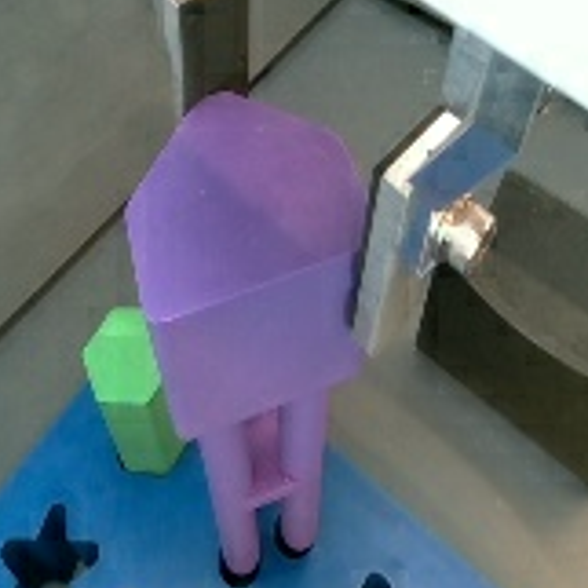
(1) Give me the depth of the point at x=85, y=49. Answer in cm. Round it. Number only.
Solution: 39
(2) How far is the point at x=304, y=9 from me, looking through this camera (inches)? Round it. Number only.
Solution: 20
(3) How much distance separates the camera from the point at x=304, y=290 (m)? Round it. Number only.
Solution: 0.16
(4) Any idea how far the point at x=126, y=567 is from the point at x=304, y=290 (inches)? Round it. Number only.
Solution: 6
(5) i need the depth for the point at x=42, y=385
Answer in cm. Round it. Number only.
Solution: 35
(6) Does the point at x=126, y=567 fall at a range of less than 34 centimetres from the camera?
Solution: yep
